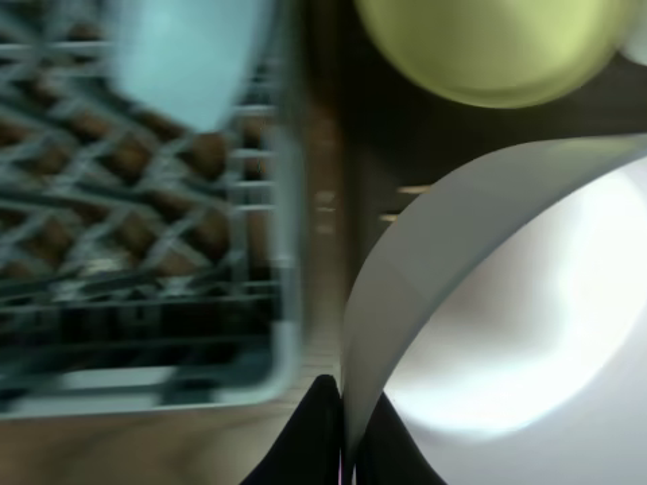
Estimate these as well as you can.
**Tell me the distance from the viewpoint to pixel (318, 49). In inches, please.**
12.1

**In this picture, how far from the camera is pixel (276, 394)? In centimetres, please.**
21.3

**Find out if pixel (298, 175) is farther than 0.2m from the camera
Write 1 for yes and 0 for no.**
1

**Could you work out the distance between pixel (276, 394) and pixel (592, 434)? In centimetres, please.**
13.5

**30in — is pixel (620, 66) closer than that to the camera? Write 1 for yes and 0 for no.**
1

